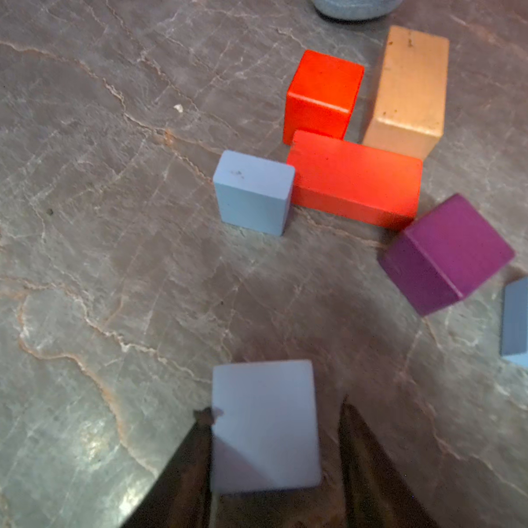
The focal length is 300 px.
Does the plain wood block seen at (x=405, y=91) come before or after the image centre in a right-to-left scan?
before
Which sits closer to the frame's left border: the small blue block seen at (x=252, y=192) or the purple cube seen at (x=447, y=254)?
the small blue block
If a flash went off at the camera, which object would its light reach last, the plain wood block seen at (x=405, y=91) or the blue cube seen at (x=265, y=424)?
the plain wood block
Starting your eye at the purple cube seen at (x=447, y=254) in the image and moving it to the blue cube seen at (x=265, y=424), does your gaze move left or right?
left
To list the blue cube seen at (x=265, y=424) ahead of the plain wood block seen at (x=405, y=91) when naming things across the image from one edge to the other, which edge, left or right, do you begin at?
left
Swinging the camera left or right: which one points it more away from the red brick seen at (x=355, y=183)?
left
